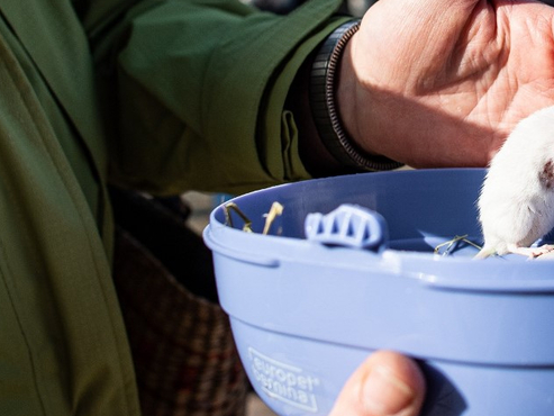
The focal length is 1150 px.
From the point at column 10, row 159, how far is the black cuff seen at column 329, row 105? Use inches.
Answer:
I get 6.0 in.
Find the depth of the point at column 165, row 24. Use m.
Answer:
Around 0.547 m.
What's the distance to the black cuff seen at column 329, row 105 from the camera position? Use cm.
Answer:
Depth: 52.5 cm.
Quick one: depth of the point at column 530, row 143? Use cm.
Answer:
I'd estimate 45.7 cm.
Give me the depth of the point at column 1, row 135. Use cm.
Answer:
Approximately 42.1 cm.
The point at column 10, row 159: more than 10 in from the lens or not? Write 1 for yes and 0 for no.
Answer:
1
